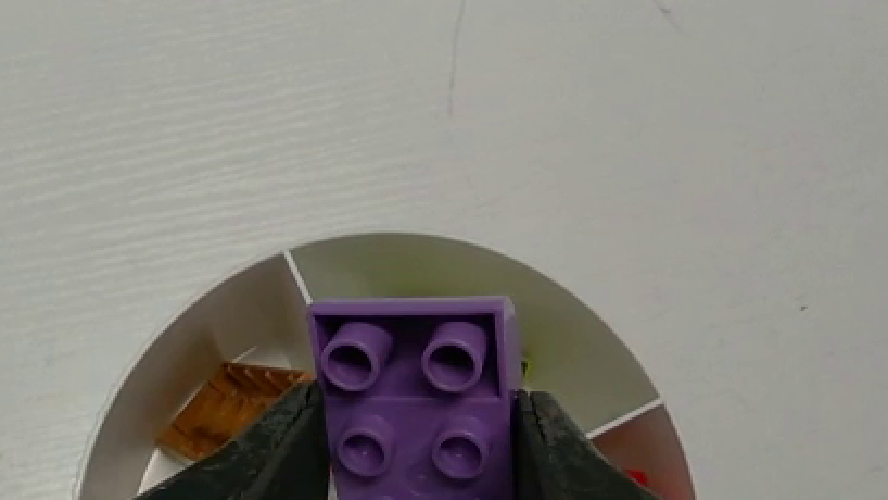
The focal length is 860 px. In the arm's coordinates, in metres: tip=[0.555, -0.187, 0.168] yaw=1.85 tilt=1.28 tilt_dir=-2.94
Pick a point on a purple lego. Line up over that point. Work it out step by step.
Purple lego: pixel (415, 370)
Where the gripper would land: (424, 408)
Gap right in the image ≈ -0.003 m
Gap up in the image ≈ 0.003 m
Image right, in the arm's axes = (cos(yaw), sin(yaw)) = (cos(1.85), sin(1.85)) = (-0.276, 0.961)
Image up, in the arm's axes = (-sin(yaw), cos(yaw)) = (-0.961, -0.276)
Move = gap right · image right + gap up · image up = -0.003 · (-0.276, 0.961) + 0.003 · (-0.961, -0.276) = (-0.002, -0.004) m
New position = tip + move = (0.555, -0.187) + (-0.002, -0.004) = (0.553, -0.191) m
Length of the move = √((-0.002)² + (-0.004)²) = 0.004 m
Already lined up (within 0.02 m)? 0.004 < 0.02, so yes
